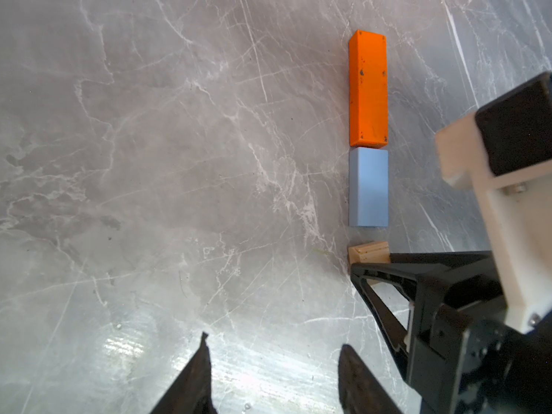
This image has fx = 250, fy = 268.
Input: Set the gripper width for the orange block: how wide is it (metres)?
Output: 0.032 metres
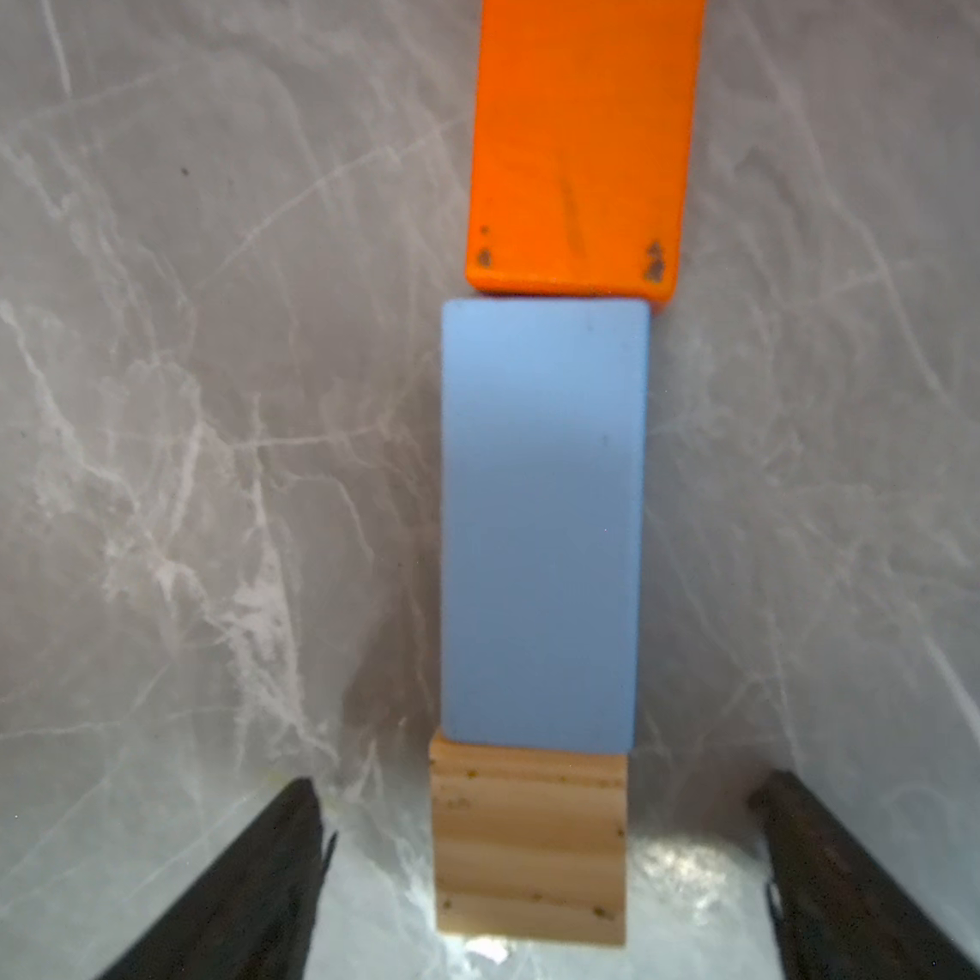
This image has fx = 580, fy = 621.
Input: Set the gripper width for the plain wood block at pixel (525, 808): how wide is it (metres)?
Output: 0.029 metres
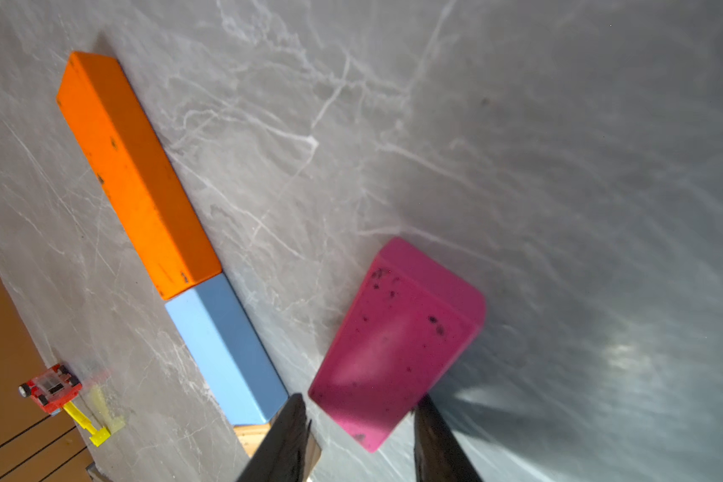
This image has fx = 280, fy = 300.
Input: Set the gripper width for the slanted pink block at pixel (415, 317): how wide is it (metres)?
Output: 0.028 metres
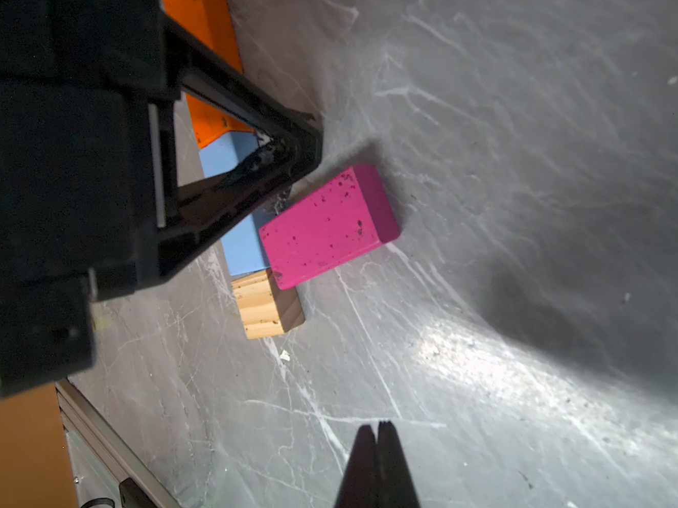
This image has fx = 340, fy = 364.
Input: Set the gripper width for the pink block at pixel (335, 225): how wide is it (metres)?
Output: 0.028 metres
